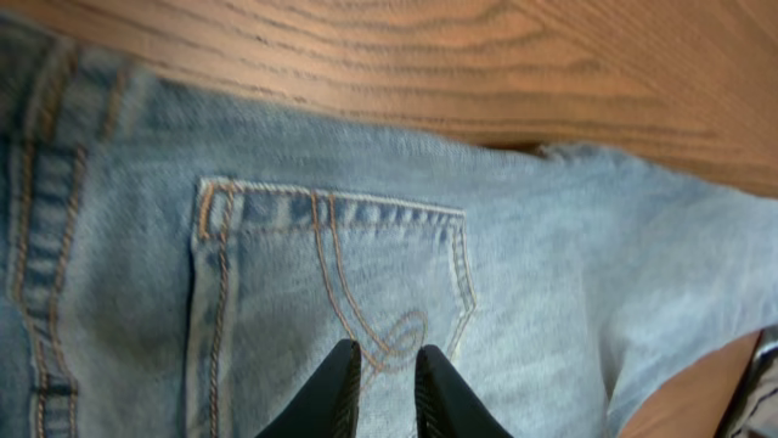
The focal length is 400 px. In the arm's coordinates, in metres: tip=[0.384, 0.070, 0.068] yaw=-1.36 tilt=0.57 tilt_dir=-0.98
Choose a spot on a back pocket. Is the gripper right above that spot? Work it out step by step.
Back pocket: pixel (328, 267)
Where the gripper would land: (290, 263)
Gap right in the picture: about 0.016 m
Gap up in the picture: about -0.005 m
Picture right, in the arm's axes = (cos(yaw), sin(yaw)) = (cos(-1.36), sin(-1.36)) = (0.209, -0.978)
Picture up, in the arm's axes = (-sin(yaw), cos(yaw)) = (0.978, 0.209)
Move = gap right * picture right + gap up * picture up = 0.016 * (0.209, -0.978) + (-0.005) * (0.978, 0.209) = (-0.002, -0.017) m
Target = tip + move = (0.384, 0.070) + (-0.002, -0.017) = (0.382, 0.053) m
Distance to move = sqrt((-0.002)^2 + (-0.017)^2) = 0.017 m
Lined up (within 0.02 m)? 0.017 < 0.02, so yes
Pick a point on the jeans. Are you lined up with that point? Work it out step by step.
Jeans: pixel (236, 231)
Where the gripper would land: (290, 263)
Gap right in the picture: about -0.019 m
Gap up in the picture: about 0.015 m
Picture right, in the arm's axes = (cos(yaw), sin(yaw)) = (cos(-1.36), sin(-1.36)) = (0.209, -0.978)
Picture up, in the arm's axes = (-sin(yaw), cos(yaw)) = (0.978, 0.209)
Move = gap right * picture right + gap up * picture up = -0.019 * (0.209, -0.978) + 0.015 * (0.978, 0.209) = (0.011, 0.022) m
Target = tip + move = (0.384, 0.070) + (0.011, 0.022) = (0.395, 0.092) m
Distance to move = sqrt(0.011^2 + 0.022^2) = 0.025 m
Lined up (within 0.02 m)? 0.025 >= 0.02, so no
